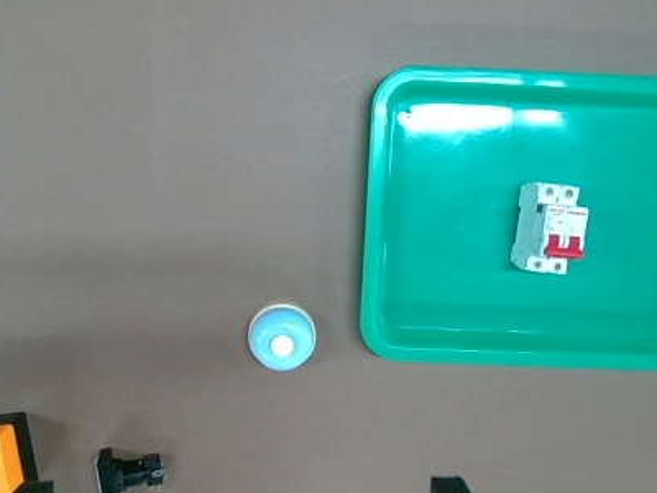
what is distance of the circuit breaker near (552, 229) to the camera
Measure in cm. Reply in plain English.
The distance between the lens and the circuit breaker near (552, 229) is 55.1 cm.
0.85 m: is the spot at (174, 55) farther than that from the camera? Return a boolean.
false
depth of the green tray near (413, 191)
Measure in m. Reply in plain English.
Measured from the camera, the green tray near (413, 191) is 0.606 m away.
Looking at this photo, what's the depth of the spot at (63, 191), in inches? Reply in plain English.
The spot at (63, 191) appears at a camera distance of 23.0 in.
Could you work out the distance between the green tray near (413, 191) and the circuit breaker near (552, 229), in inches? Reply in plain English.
A straight line from the green tray near (413, 191) to the circuit breaker near (552, 229) would be 5.1 in long.
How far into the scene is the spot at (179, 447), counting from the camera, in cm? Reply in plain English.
Measured from the camera, the spot at (179, 447) is 62.3 cm away.
